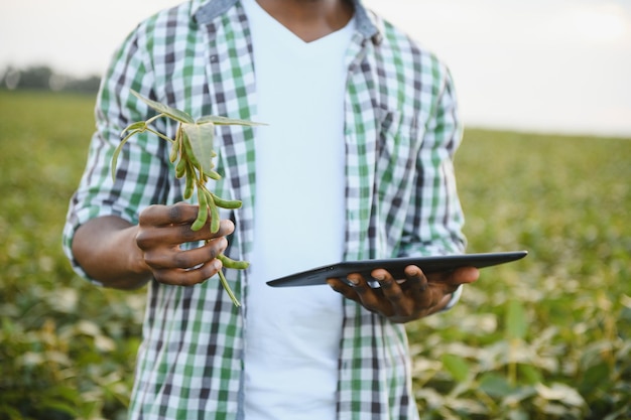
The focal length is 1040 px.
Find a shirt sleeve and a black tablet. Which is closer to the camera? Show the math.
Shirt sleeve: at (133, 154), depth ≈ 122.0 cm
Black tablet: at (396, 267), depth ≈ 108.6 cm
Compare the depths: 108.6 < 122.0
Closer: black tablet
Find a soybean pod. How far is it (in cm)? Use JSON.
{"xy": [212, 212], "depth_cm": 93.9}
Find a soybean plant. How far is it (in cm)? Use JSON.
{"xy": [193, 166], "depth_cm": 92.6}
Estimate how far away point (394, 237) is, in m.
1.319
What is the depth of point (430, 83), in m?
1.338
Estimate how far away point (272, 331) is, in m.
1.201
